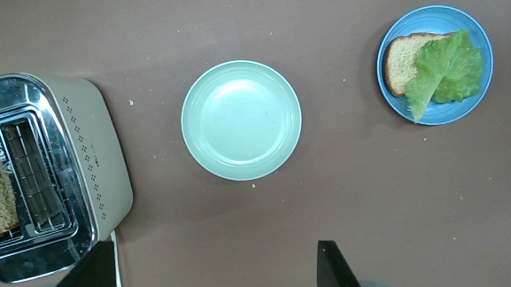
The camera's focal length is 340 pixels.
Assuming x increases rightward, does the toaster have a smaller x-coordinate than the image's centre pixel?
Yes.
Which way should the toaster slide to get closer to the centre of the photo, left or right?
Right.
